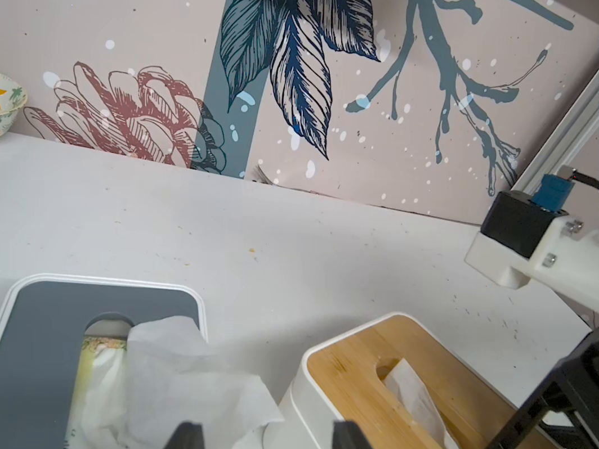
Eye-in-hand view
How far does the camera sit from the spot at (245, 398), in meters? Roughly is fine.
Estimated at 0.17 meters.
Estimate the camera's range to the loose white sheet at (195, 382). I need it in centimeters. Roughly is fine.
Maybe 19 centimeters.
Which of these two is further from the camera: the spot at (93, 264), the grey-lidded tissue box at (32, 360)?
It would be the spot at (93, 264).
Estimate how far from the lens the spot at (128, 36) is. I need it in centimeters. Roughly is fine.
Around 46 centimeters.
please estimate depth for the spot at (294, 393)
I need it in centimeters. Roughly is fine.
I'd say 23 centimeters.
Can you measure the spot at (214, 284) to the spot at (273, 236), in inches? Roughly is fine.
They're about 5 inches apart.
